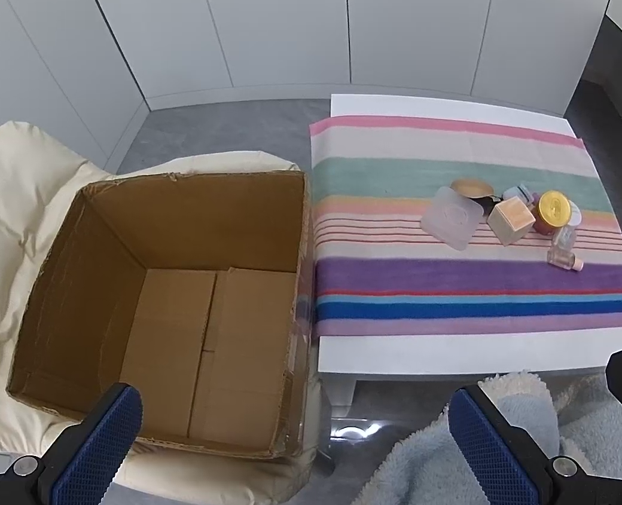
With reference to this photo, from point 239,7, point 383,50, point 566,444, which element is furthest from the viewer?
point 383,50

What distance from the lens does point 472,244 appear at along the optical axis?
0.514m

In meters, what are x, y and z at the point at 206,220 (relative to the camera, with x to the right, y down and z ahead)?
(-0.131, -0.041, 0.451)

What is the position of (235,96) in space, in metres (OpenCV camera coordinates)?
(-0.302, -0.652, 1.409)

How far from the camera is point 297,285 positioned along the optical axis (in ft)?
1.025

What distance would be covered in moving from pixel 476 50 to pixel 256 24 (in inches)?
30.29

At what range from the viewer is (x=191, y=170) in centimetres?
53.3

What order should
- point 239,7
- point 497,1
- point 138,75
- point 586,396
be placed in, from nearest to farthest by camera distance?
point 586,396
point 497,1
point 239,7
point 138,75

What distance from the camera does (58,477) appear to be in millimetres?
55

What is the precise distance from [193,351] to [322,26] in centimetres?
112.1

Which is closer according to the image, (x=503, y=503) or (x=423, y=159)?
(x=503, y=503)

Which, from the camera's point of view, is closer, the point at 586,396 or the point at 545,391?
the point at 545,391

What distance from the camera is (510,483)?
0.064 metres

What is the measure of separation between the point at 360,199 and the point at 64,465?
538mm

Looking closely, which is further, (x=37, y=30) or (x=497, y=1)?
(x=497, y=1)

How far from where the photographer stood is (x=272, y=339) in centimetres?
50.1

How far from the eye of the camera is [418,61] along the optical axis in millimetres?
1165

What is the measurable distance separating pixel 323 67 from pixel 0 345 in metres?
1.298

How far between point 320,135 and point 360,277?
297 mm

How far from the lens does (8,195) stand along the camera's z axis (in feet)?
1.390

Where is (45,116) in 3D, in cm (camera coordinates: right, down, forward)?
(-81.9, -44.9, 87.5)

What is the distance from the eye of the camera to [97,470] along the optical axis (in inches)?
2.74

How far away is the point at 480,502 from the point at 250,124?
1.370 m
